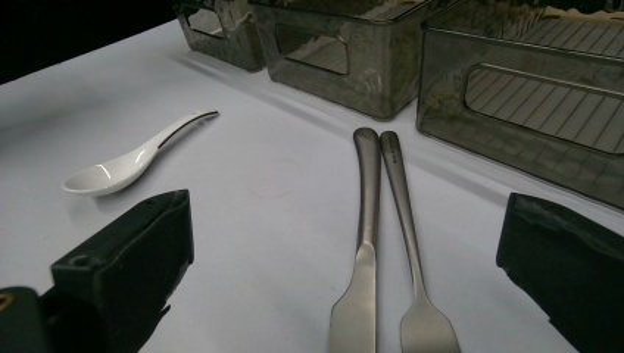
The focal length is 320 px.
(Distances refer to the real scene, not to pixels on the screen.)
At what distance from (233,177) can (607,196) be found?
0.221m

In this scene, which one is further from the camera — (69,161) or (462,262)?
(69,161)

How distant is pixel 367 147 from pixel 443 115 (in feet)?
0.178

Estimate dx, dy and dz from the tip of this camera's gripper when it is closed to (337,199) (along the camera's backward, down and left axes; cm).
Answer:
(-8.9, 0.8, -0.8)

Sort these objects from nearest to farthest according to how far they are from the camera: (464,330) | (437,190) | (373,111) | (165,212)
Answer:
(165,212) < (464,330) < (437,190) < (373,111)

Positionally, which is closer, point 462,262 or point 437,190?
point 462,262

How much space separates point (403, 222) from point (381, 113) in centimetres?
10.0

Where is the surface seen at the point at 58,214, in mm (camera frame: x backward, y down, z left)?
(-236, 28, 188)

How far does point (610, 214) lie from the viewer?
0.164 metres

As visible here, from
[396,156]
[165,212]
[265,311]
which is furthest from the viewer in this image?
[396,156]

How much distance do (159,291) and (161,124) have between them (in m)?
0.264

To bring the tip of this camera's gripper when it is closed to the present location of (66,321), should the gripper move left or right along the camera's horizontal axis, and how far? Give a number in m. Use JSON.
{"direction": "left", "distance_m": 0.053}

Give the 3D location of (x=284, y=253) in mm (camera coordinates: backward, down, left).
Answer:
(-179, 43, 15)

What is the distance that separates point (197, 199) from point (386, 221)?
0.128 m

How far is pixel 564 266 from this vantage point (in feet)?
0.213

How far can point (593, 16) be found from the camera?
320 mm

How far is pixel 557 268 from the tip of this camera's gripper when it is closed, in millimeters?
64

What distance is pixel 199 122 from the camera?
0.294 metres

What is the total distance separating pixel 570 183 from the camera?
175 mm

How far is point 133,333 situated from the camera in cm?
6.6

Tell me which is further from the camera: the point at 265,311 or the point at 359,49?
the point at 359,49

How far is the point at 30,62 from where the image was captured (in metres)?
0.495

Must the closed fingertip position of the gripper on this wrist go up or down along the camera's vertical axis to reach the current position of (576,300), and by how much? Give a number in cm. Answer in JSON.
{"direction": "down", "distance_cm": 1.8}

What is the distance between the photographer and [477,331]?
0.444 ft

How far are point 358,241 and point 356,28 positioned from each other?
140 mm

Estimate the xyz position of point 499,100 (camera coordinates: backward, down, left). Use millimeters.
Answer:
(-247, -59, -146)

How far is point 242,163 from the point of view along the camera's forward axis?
0.242 meters
